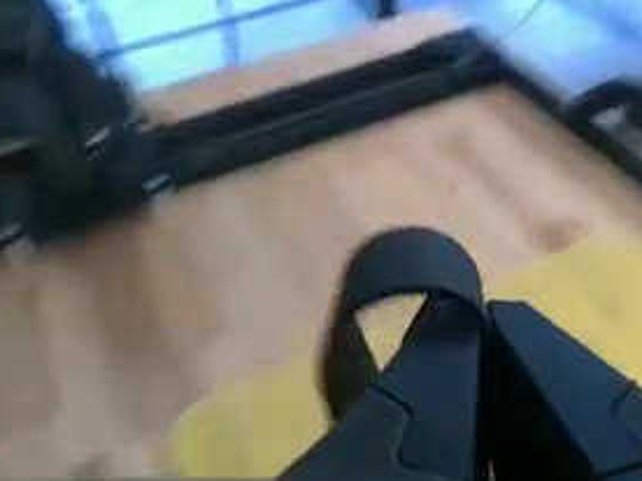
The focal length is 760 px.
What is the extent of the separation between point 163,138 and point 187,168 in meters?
0.04

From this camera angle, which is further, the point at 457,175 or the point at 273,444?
the point at 457,175

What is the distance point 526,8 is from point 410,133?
2.47 metres

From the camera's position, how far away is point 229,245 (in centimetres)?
55.0

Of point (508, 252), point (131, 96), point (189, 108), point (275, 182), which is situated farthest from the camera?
point (189, 108)

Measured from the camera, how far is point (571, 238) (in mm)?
497

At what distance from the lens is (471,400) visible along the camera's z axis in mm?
72

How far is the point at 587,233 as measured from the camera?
0.50 meters

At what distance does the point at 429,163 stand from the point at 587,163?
0.403 feet

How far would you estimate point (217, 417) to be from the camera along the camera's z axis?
36.5 centimetres

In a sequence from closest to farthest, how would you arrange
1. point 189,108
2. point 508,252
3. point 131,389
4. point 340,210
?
point 131,389 < point 508,252 < point 340,210 < point 189,108

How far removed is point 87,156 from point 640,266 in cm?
39.8

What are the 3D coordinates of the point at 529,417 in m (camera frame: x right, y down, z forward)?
(0.021, 0.018, 0.076)

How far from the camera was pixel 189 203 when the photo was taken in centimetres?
59.8

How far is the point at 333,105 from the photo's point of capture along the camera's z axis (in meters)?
0.65

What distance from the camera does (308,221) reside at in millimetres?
557

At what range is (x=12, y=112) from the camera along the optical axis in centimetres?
33.3

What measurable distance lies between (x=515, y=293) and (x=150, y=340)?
0.757 feet

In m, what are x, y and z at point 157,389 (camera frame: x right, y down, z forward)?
(-0.093, 0.085, 0.458)

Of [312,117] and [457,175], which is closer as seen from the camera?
[457,175]

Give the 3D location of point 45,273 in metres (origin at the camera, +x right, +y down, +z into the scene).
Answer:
(-0.191, 0.022, 0.559)

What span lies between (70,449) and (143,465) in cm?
4.5

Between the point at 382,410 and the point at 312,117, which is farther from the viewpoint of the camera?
the point at 312,117
